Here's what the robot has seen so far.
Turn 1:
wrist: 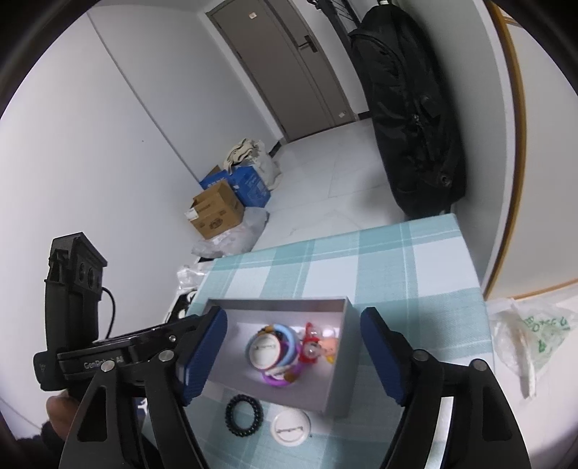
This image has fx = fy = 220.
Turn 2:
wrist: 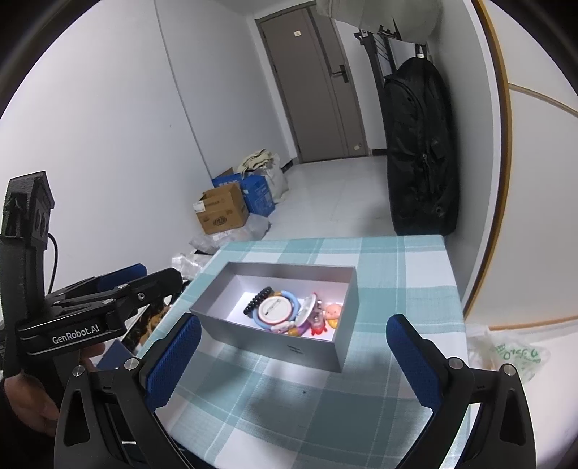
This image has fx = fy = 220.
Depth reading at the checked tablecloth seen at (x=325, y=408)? approx. 17.1cm
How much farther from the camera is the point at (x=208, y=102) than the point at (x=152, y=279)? approx. 113.9cm
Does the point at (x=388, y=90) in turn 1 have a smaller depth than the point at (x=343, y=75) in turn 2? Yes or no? yes
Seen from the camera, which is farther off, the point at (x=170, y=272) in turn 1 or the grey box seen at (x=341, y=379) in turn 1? the point at (x=170, y=272) in turn 1
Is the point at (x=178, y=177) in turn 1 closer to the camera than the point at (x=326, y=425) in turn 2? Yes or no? no
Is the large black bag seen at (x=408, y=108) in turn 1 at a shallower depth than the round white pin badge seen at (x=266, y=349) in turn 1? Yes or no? no
